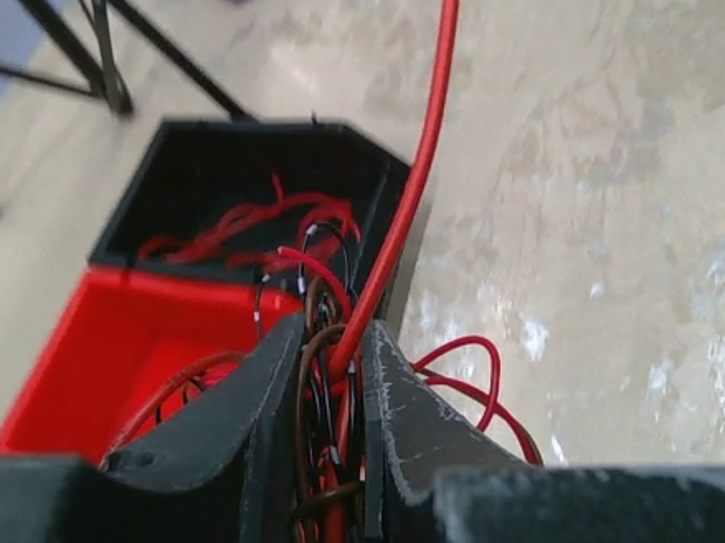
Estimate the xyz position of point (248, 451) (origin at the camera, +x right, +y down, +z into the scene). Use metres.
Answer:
(-0.013, 0.021, 0.077)

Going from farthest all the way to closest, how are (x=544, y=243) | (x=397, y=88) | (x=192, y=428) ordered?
1. (x=397, y=88)
2. (x=544, y=243)
3. (x=192, y=428)

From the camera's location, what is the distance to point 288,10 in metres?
0.593

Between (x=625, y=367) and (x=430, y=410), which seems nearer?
(x=430, y=410)

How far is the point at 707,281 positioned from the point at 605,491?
0.382 metres

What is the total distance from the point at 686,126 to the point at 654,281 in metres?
0.119

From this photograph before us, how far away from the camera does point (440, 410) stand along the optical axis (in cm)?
9.3

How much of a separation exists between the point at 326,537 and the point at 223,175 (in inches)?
15.38

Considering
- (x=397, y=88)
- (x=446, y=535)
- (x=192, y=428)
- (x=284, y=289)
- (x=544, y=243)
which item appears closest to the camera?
(x=446, y=535)

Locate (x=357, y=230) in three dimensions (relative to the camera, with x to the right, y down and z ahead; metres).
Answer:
(-0.003, -0.027, 0.410)

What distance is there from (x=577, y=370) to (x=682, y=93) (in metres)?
0.215

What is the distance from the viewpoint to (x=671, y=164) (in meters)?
0.409

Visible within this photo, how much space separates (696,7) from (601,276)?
240mm

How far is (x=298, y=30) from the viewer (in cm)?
57.6

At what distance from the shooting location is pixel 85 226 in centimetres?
52.7

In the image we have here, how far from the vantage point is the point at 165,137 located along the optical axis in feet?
1.433

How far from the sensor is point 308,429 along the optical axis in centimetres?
11.7

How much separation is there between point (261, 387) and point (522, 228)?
0.339 meters

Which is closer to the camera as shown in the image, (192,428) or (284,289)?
(192,428)

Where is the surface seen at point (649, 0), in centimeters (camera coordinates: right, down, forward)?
(22.2, -20.9, 47.9)

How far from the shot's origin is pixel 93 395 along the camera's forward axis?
0.401 meters

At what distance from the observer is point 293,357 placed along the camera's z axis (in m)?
0.118

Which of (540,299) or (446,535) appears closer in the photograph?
(446,535)
